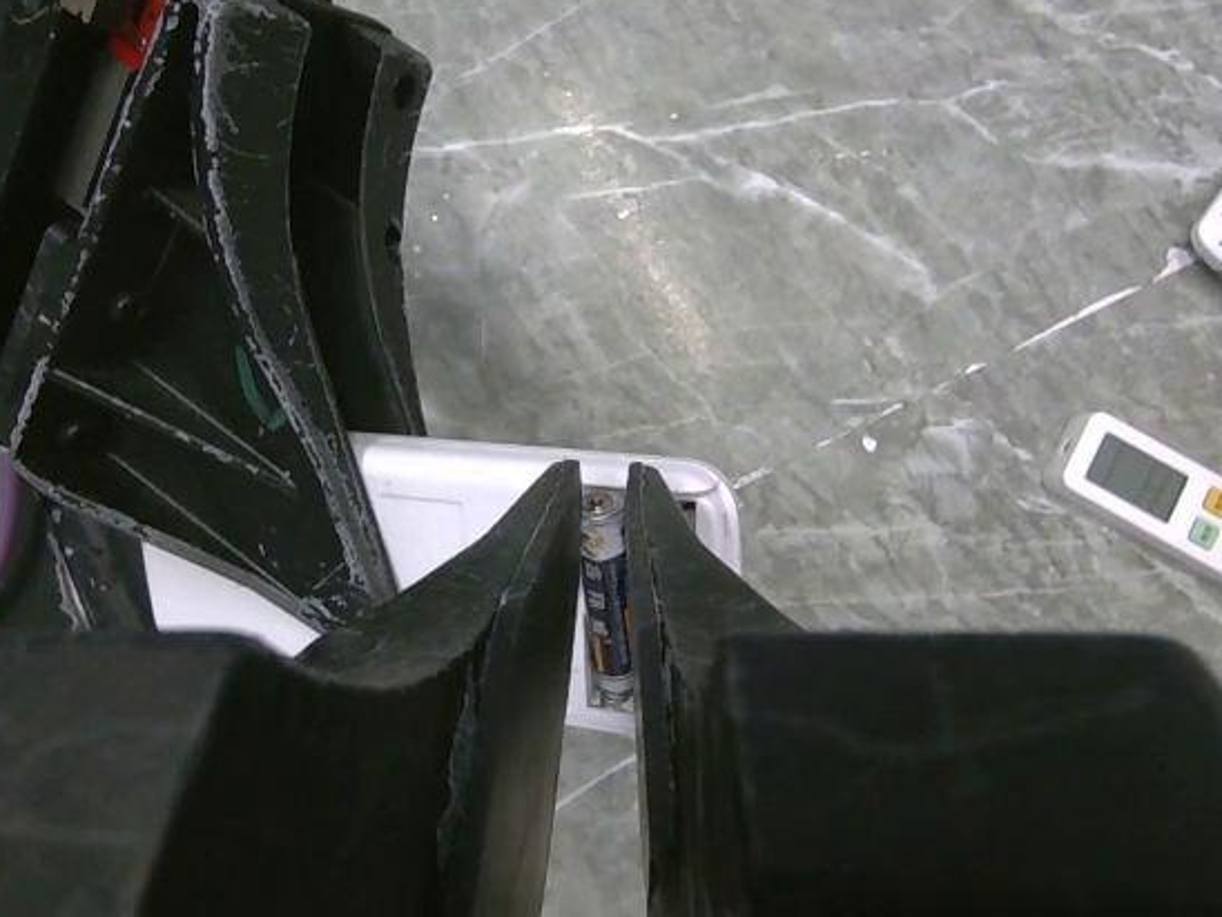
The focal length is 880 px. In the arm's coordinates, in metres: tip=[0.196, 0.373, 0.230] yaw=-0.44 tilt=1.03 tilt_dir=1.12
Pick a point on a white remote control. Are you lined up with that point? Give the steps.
White remote control: pixel (1158, 494)
Spot straight below the gripper: (602, 487)
Offset right in the image ≈ 0.215 m
Offset up in the image ≈ 0.003 m
Image right, in the arm's axes = (cos(yaw), sin(yaw)) = (cos(-0.44), sin(-0.44)) = (0.905, -0.426)
Image up, in the arm's axes = (-sin(yaw), cos(yaw)) = (0.426, 0.905)
Move = offset right × image right + offset up × image up = 0.215 × (0.905, -0.426) + 0.003 × (0.426, 0.905) = (0.196, -0.089) m
Goal = tip + move = (0.196, 0.373) + (0.196, -0.089) = (0.392, 0.284) m
Distance to move = √(0.196² + (-0.089)²) = 0.215 m
Lined up (within 0.02 m)? 0.215 ≥ 0.02, so no
